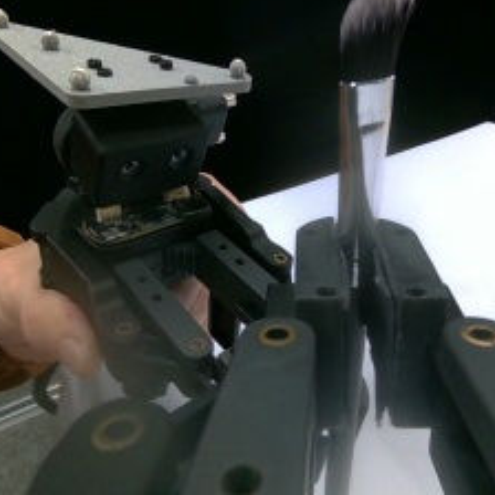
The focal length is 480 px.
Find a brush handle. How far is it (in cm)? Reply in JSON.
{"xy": [365, 98], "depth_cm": 8.4}
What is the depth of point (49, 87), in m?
0.136
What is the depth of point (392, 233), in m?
0.097
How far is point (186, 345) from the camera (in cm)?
14.0
